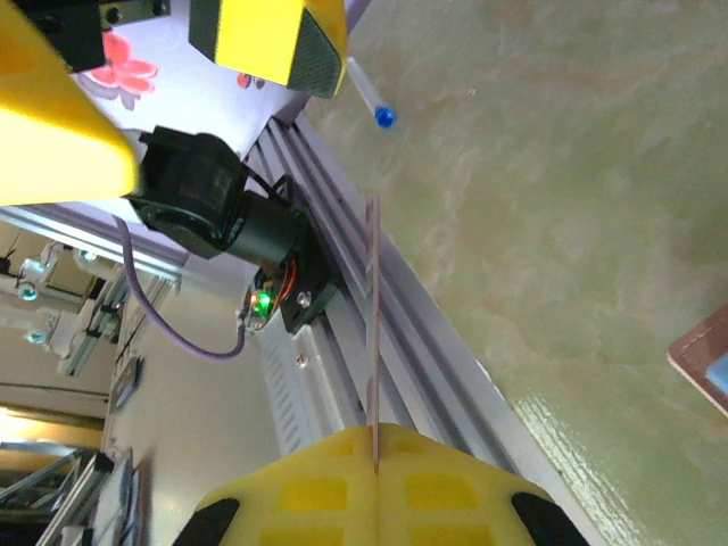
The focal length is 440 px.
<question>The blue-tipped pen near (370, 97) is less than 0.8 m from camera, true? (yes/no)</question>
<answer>yes</answer>
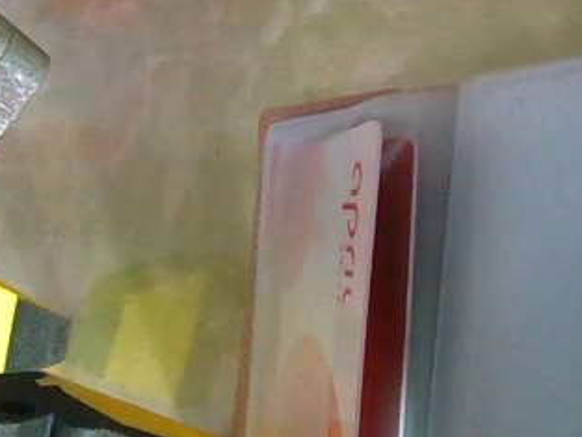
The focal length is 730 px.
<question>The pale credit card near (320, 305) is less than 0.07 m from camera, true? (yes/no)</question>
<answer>no</answer>
